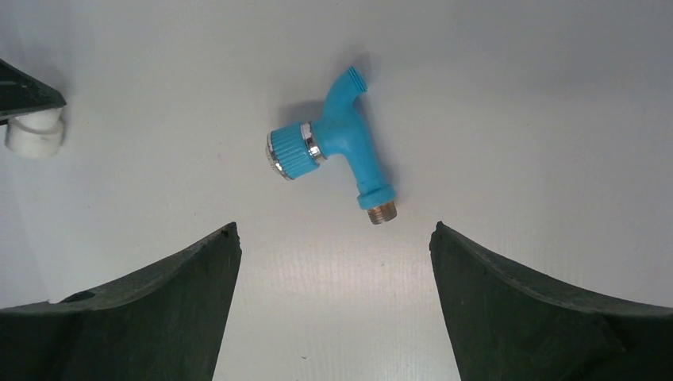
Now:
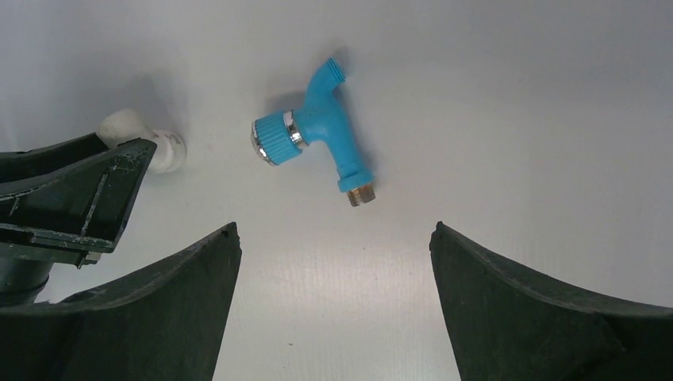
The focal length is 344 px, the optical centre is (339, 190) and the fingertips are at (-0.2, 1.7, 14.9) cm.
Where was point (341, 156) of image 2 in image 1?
[362, 172]
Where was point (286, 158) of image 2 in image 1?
[303, 172]
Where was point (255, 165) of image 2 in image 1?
[268, 177]
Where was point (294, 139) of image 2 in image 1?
[312, 153]
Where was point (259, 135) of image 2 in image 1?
[276, 149]
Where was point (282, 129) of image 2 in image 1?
[301, 143]
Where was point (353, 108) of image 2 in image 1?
[374, 118]
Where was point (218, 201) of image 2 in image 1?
[228, 213]
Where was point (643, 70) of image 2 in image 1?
out of view
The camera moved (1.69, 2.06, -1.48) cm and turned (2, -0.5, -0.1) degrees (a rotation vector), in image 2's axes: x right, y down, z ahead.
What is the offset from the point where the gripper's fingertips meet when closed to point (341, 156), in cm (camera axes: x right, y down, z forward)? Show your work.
Same point in image 1: (362, 172)
Lens distortion: small
Without the rotation = (362, 172) rotated by (-2, 0.5, 0.1) degrees = (365, 184)
Parallax in y = 184 − 156 = 28 px
Pixels from centre = 184 − 190 = -6 px
Depth = (focal length × move down − pixels from centre × move ahead) ÷ parallax = (344 × 2.06 − (-6) × (-1.48)) ÷ 28 = (708.64 − 8.88) ÷ 28 = 699.76 ÷ 28 = 25.0 cm
Right of the camera = (x − centre x) × depth ÷ focal length = (341 − 339) × 25.0 ÷ 344 = 0.1 cm
Down from the camera = (y − centre y) × depth ÷ focal length = (156 − 190) × 25.0 ÷ 344 = -2.5 cm
From the fingertips = (right, down, depth) − fingertips = (0.1, -2.5, 25.0) − (-0.2, 1.7, 14.9) = (0.3, -4.2, 10.1) cm
Would the fingertips close on that exact spot? no
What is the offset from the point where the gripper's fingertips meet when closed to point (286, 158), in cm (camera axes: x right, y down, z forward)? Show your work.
Same point in image 1: (303, 172)
Lens distortion: small
Without the rotation = (303, 172) rotated by (-2, 0.5, 0.1) degrees = (306, 184)
Parallax in y = 184 − 158 = 26 px
Pixels from centre = 184 − 190 = -6 px
Depth = (focal length × move down − pixels from centre × move ahead) ÷ parallax = (344 × 2.06 − (-6) × (-1.48)) ÷ 26 = (708.64 − 8.88) ÷ 26 = 699.76 ÷ 26 = 26.9 cm
Right of the camera = (x − centre x) × depth ÷ focal length = (286 − 339) × 26.9 ÷ 344 = -4.1 cm
Down from the camera = (y − centre y) × depth ÷ focal length = (158 − 190) × 26.9 ÷ 344 = -2.5 cm
From the fingertips = (right, down, depth) − fingertips = (-4.1, -2.5, 26.9) − (-0.2, 1.7, 14.9) = (-3.9, -4.2, 12.0) cm
Would the fingertips close on that exact spot? no
